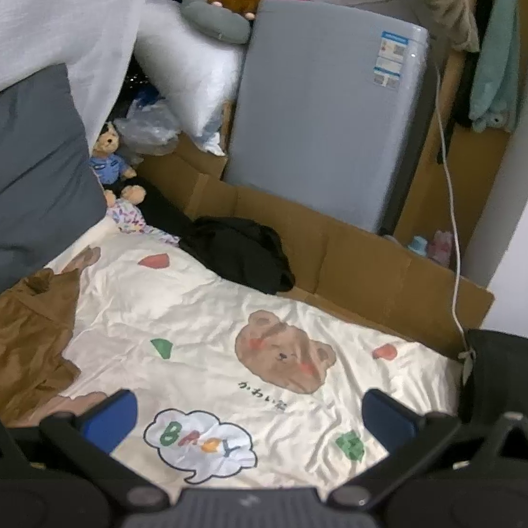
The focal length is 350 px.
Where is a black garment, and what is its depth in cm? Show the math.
Location: (245, 251)
Endpoints: (190, 232), (289, 267)
Apparent size = √((289 − 190)² + (267 − 232)²) = 105 px
True size ≈ 29.0 cm
Depth = focal length × true size / apparent size = 350 × 29.0 / 105 = 96.7 cm
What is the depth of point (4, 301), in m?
0.589
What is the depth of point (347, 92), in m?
0.709
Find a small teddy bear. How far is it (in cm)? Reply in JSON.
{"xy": [113, 172], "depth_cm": 92.7}
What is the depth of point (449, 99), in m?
0.763
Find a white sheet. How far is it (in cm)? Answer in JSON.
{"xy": [158, 329], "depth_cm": 71.8}
